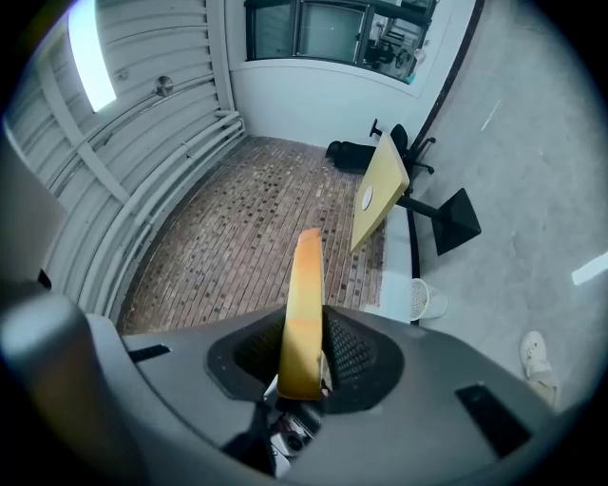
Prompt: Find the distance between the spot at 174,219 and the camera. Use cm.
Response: Close to 118.6 centimeters.

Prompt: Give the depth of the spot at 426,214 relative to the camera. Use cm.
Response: That's 83.0 centimeters.

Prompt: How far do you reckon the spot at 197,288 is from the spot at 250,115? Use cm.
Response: The distance is about 239.9 centimeters.

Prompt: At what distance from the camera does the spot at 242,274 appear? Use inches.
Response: Somewhere near 40.2 inches.

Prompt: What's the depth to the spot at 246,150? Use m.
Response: 1.772 meters.

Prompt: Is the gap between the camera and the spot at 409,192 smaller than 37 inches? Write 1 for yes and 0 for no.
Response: 0

